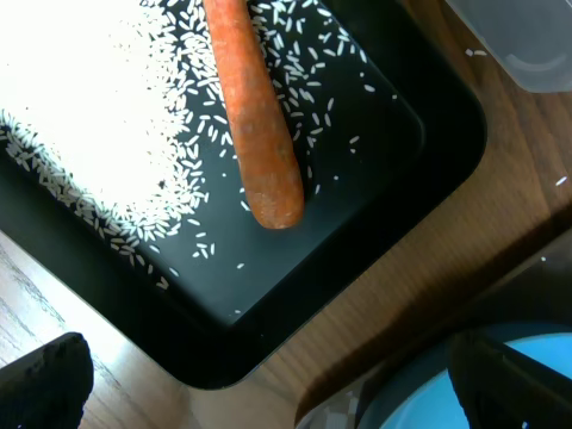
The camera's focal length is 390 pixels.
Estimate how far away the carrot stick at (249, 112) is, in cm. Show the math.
Physical span ~ 2.4 cm
Endpoints: (228, 118), (278, 106)
Span in the image = sqrt((278 - 228)**2 + (118 - 106)**2) = 51 px
Distance = focal length * physical span / span in the image = 390 * 2.4 / 51 = 18.4 cm
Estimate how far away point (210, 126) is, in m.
0.198
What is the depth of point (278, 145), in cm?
18.1
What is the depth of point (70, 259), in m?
0.185
